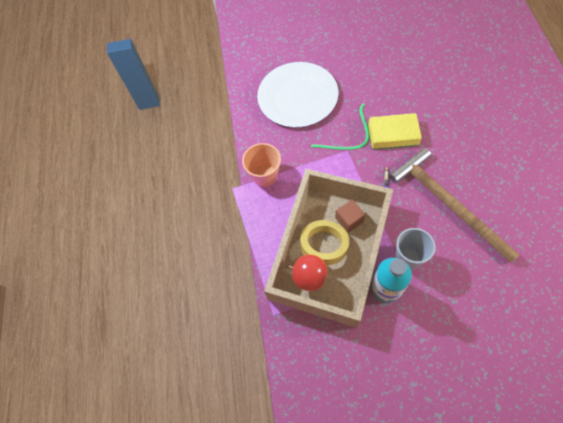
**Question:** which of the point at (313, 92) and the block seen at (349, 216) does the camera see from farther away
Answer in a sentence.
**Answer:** Comparing the point at (313, 92) with the block seen at (349, 216), the object at greater depth is the point at (313, 92).

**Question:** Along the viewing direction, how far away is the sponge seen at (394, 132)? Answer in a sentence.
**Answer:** The camera sees the sponge seen at (394, 132) at a depth of 1.108 m.

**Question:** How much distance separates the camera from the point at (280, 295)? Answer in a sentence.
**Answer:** Looking through the camera, the point at (280, 295) is about 0.918 m away.

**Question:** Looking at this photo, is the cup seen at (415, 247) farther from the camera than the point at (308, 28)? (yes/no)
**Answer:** no

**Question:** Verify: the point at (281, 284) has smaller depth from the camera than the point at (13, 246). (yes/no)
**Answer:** yes

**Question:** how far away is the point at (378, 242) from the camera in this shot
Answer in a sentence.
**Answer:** The distance between the lens and the point at (378, 242) is 0.952 m.

